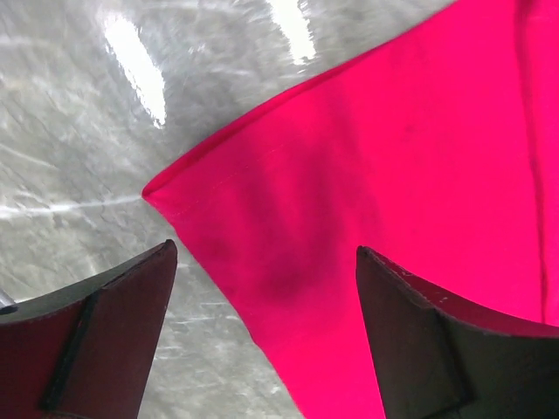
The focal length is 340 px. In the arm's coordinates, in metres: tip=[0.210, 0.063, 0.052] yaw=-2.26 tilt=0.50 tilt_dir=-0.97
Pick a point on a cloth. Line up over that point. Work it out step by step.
Cloth: pixel (414, 153)
Spot straight below the gripper: (256, 211)
Offset right in the picture ≈ 0.085 m
Offset up in the picture ≈ 0.032 m
Picture right, in the arm's axes = (cos(yaw), sin(yaw)) = (cos(-2.26), sin(-2.26)) = (-0.636, -0.772)
Picture up, in the arm's axes = (-sin(yaw), cos(yaw)) = (0.772, -0.636)
Move = offset right × picture right + offset up × picture up = 0.085 × (-0.636, -0.772) + 0.032 × (0.772, -0.636) = (-0.029, -0.086) m
Goal = tip + move = (0.210, 0.063) + (-0.029, -0.086) = (0.181, -0.023) m
Length of the move = √((-0.029)² + (-0.086)²) = 0.091 m
Lined up to begin with (within 0.02 m)? 0.091 ≥ 0.02, so no
